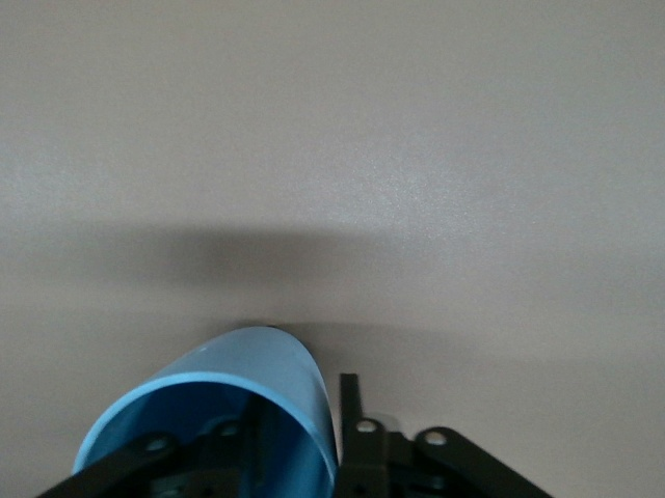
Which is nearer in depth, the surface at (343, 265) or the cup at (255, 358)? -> That's the cup at (255, 358).
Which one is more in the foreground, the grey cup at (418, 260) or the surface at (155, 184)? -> I don't see any grey cup in this image.
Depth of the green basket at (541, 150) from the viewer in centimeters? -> This image doesn't seem to have a green basket in it.
